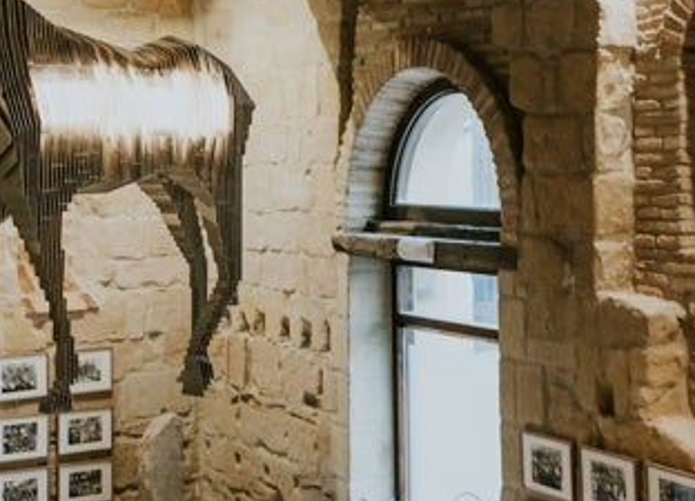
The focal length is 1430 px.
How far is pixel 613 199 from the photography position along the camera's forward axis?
5999 millimetres

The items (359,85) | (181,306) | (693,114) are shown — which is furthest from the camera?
(181,306)

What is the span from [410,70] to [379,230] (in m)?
0.93

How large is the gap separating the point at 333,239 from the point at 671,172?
2396 mm

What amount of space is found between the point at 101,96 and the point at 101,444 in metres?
4.30

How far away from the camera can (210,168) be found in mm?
5249

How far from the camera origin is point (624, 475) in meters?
5.97

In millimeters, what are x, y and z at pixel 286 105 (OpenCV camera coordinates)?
(-355, -840, 8285)

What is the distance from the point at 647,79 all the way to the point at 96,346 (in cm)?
408

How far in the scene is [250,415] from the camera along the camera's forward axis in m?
8.62

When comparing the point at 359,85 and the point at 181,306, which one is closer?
the point at 359,85

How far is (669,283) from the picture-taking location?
231 inches

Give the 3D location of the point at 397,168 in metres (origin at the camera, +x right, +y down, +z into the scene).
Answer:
(0.27, -0.44, 7.72)

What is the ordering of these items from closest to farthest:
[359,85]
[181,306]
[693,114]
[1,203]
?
[1,203], [693,114], [359,85], [181,306]

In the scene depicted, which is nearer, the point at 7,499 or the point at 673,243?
the point at 673,243

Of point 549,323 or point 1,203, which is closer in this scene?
point 1,203

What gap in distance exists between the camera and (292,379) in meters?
8.22

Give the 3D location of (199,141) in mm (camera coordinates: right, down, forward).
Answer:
(-540, -398, 5196)

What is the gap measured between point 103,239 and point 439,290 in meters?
2.29

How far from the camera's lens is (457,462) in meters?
7.46

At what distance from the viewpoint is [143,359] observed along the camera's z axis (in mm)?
8846

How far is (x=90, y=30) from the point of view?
853cm

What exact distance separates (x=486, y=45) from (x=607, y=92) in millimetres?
919
